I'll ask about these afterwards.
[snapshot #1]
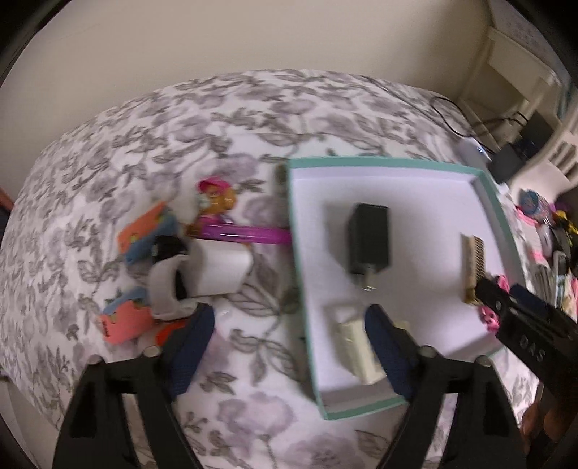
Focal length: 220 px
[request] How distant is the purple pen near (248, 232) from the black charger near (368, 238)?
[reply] 0.096 m
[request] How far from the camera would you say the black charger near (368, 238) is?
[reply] 0.163 m
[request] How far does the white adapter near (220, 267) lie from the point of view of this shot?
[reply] 0.151 m
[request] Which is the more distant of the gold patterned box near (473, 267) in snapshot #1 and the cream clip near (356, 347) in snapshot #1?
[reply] the gold patterned box
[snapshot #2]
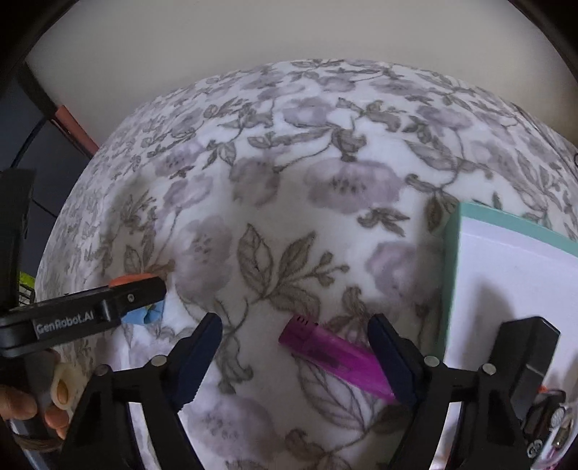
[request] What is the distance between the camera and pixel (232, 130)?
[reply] 0.222 m
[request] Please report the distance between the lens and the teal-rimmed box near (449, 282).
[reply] 0.094 m
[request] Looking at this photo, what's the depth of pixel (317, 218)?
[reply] 0.151 m
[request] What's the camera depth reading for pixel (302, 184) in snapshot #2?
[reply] 0.165 m
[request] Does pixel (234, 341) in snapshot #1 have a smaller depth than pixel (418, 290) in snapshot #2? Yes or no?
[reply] no
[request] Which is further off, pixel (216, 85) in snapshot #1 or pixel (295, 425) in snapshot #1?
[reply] pixel (216, 85) in snapshot #1
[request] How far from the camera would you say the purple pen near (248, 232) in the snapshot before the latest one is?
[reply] 0.181 m
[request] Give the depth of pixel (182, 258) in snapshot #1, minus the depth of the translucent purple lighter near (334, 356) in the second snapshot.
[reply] 0.045 m
